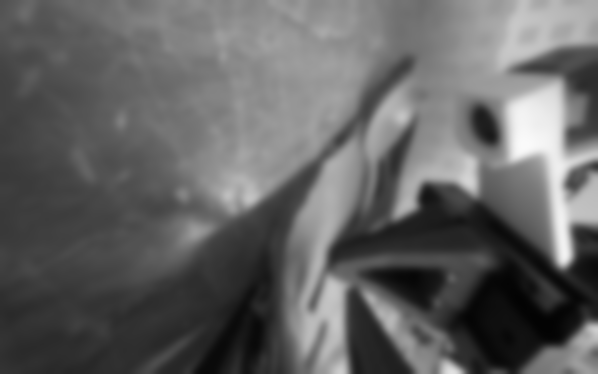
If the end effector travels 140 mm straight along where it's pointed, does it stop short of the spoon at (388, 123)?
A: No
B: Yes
A
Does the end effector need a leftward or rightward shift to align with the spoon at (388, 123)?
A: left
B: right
B
